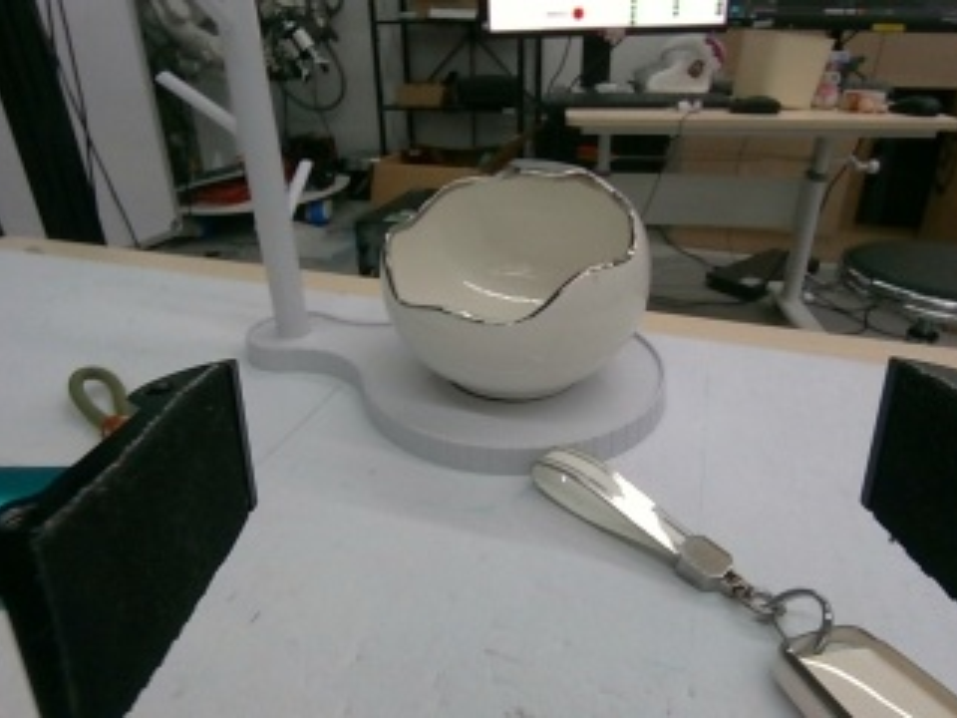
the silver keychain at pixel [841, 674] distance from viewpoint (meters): 0.195
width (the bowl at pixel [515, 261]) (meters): 0.125
